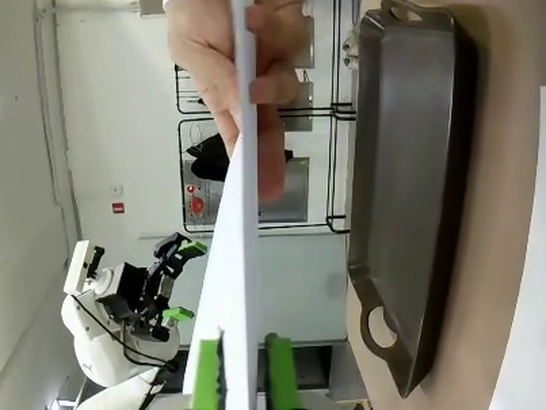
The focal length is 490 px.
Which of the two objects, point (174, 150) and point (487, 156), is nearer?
point (487, 156)

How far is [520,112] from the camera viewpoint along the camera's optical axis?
1.013 ft

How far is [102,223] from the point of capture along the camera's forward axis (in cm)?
437.7

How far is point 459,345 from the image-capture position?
41.7 centimetres

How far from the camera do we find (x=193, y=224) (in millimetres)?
4394

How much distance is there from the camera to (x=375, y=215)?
67.2 centimetres

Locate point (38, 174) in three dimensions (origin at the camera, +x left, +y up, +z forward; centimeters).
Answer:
(185.9, 25.0, 358.1)

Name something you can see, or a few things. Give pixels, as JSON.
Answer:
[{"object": "sheet", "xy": [233, 325]}]

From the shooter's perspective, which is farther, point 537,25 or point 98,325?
point 98,325

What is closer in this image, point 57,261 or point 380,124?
point 380,124

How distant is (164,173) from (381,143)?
3.749 m

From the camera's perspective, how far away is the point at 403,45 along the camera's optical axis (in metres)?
0.525

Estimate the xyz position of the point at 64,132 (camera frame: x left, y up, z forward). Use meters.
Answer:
(1.833, 0.649, 4.017)

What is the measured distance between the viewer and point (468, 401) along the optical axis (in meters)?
0.392

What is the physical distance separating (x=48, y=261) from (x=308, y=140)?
2.404 m

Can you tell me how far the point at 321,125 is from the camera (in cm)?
409.7

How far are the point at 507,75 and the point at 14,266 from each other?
3.453 m

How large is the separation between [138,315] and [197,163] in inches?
135.71
